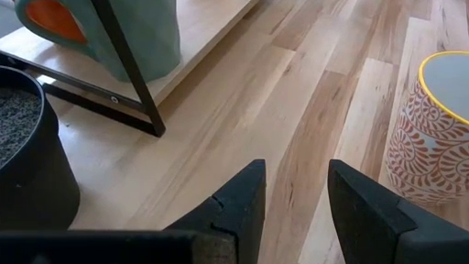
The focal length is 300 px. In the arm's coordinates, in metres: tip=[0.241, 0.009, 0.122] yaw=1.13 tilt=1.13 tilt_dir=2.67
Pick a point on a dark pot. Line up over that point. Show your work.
Dark pot: pixel (16, 166)
Going straight down, the gripper lands: below the picture
Offset right in the picture ≈ -0.150 m
Offset up in the picture ≈ 0.033 m
Picture right, in the arm's axes = (cos(yaw), sin(yaw)) = (cos(1.13), sin(1.13)) = (0.427, 0.904)
Picture up, in the arm's axes = (-sin(yaw), cos(yaw)) = (-0.904, 0.427)
Move = offset right · picture right + offset up · picture up = -0.150 · (0.427, 0.904) + 0.033 · (-0.904, 0.427) = (-0.094, -0.122) m
Goal = tip + move = (0.241, 0.009) + (-0.094, -0.122) = (0.147, -0.113) m
Length of the move = √((-0.094)² + (-0.122)²) = 0.154 m
Lined up before the move (within 0.02 m)? 0.154 ≥ 0.02, so no
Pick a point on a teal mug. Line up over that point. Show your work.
Teal mug: pixel (125, 9)
Going straight down, the gripper lands: below the picture
Offset right in the picture ≈ -0.119 m
Offset up in the picture ≈ 0.149 m
Picture right, in the arm's axes = (cos(yaw), sin(yaw)) = (cos(1.13), sin(1.13)) = (0.427, 0.904)
Picture up, in the arm's axes = (-sin(yaw), cos(yaw)) = (-0.904, 0.427)
Move = offset right · picture right + offset up · picture up = -0.119 · (0.427, 0.904) + 0.149 · (-0.904, 0.427) = (-0.186, -0.044) m
Goal = tip + move = (0.241, 0.009) + (-0.186, -0.044) = (0.055, -0.035) m
Length of the move = √((-0.186)² + (-0.044)²) = 0.191 m
Lined up before the move (within 0.02 m)? 0.191 ≥ 0.02, so no
